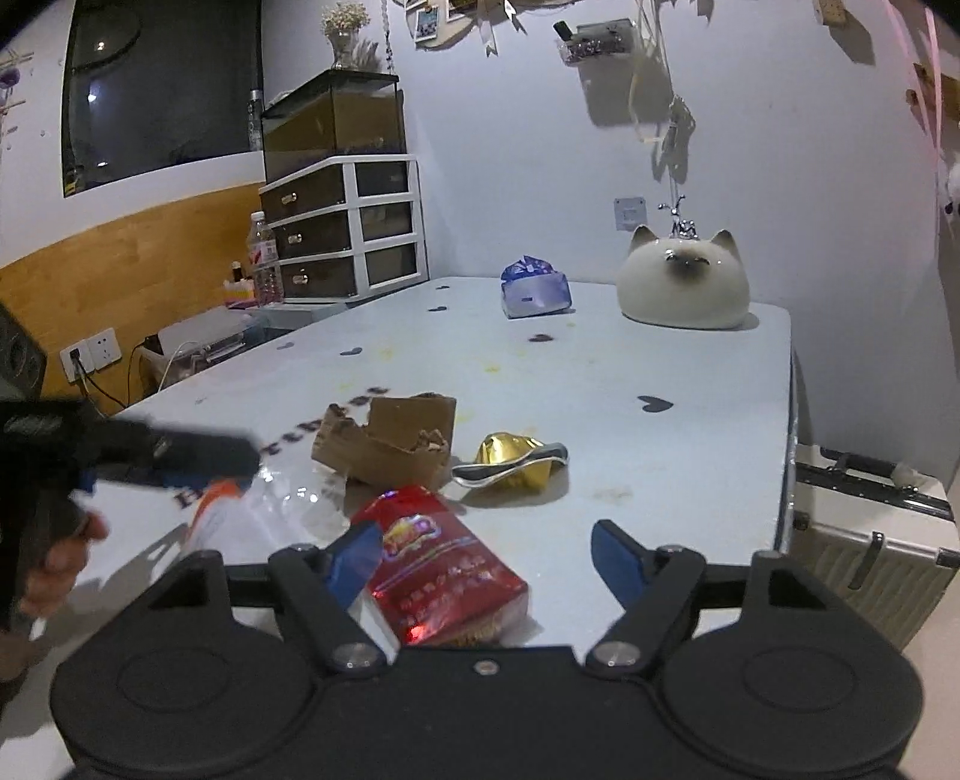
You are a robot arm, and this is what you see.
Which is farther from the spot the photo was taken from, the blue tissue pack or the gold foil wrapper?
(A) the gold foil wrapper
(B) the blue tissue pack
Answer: B
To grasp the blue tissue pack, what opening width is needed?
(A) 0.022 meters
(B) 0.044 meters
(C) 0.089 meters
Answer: C
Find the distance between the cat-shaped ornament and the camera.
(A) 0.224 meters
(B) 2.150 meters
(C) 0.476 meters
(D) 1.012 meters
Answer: C
